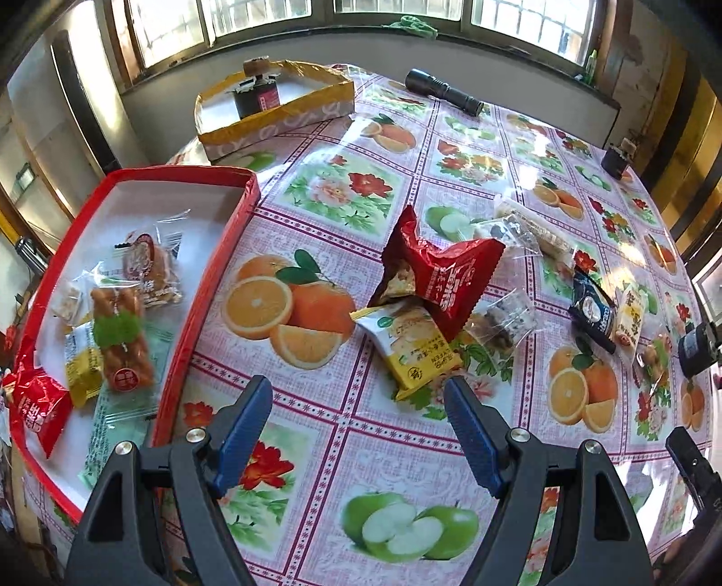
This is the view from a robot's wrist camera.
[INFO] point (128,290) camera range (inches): 4.9
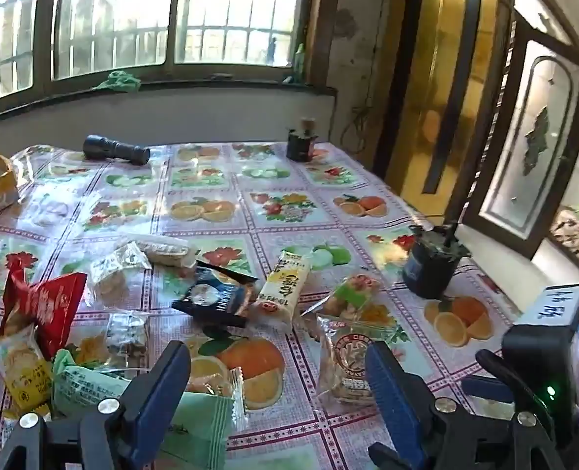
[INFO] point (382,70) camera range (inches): 51.0
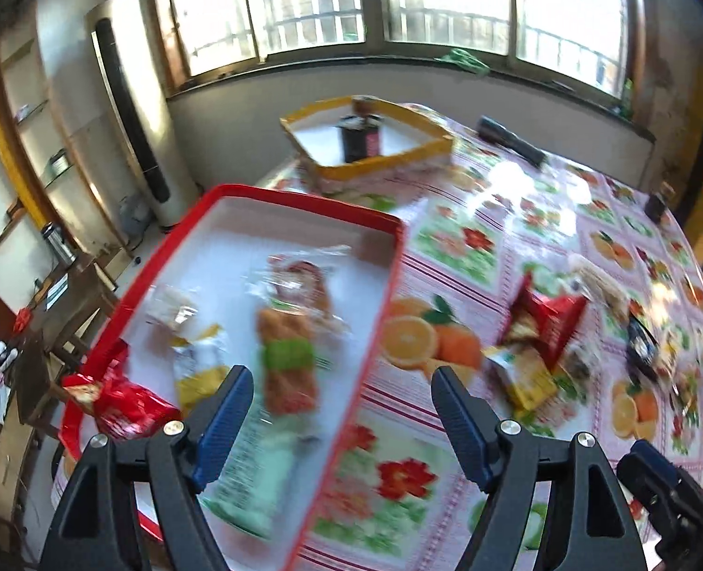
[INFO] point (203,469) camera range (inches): 2.4
